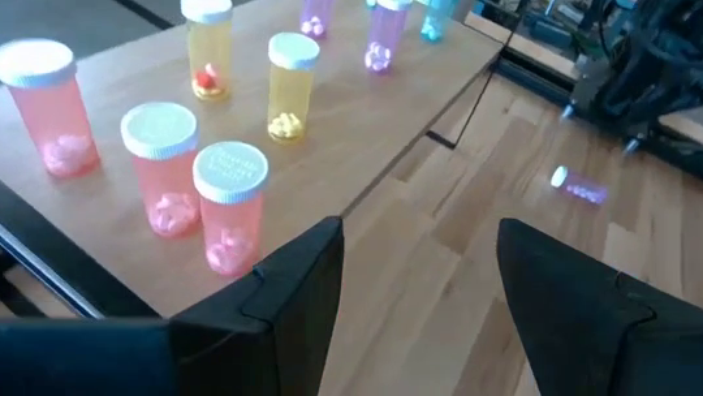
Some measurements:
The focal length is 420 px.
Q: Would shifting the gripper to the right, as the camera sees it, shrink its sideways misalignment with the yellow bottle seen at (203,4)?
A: no
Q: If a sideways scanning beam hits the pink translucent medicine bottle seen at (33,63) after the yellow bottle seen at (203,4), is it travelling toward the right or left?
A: left
